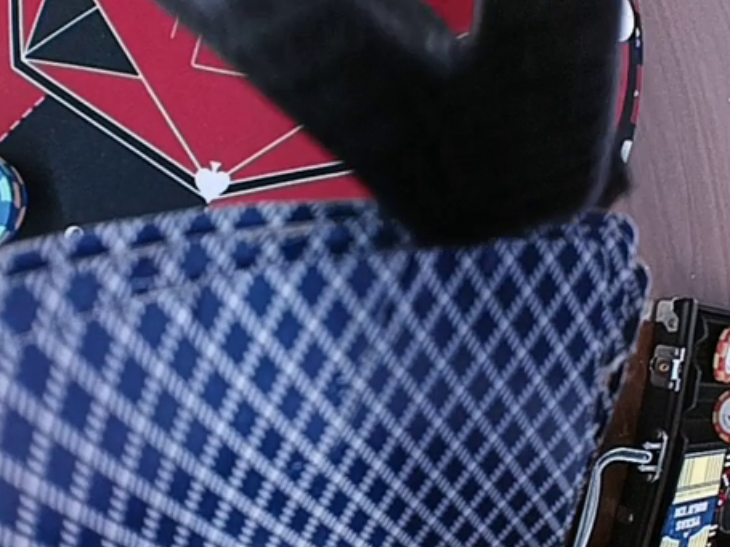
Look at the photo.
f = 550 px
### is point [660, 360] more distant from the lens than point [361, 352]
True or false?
True.

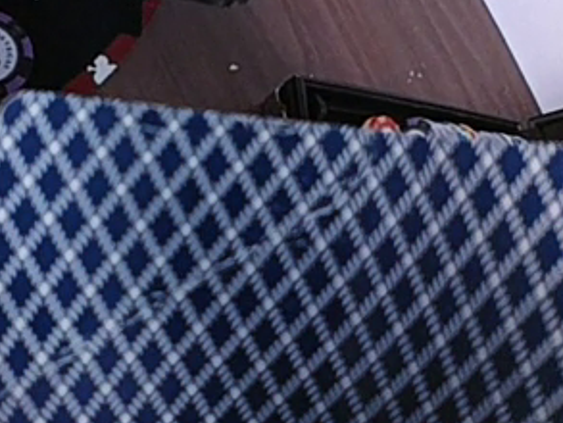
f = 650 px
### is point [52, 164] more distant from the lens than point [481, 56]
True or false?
False.

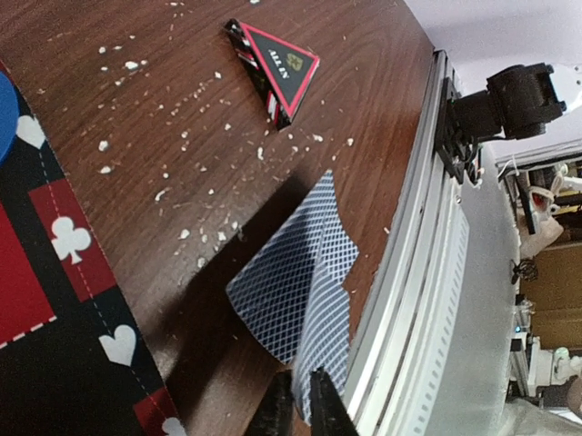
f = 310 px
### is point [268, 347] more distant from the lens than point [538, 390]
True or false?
False.

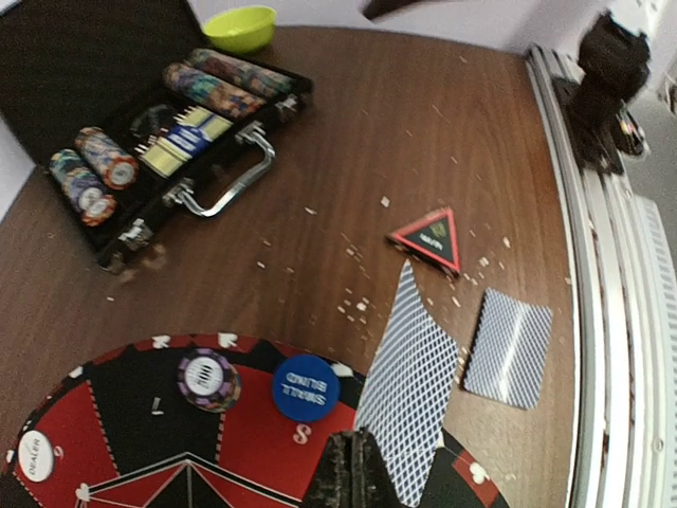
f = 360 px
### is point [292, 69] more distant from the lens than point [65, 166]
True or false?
True.

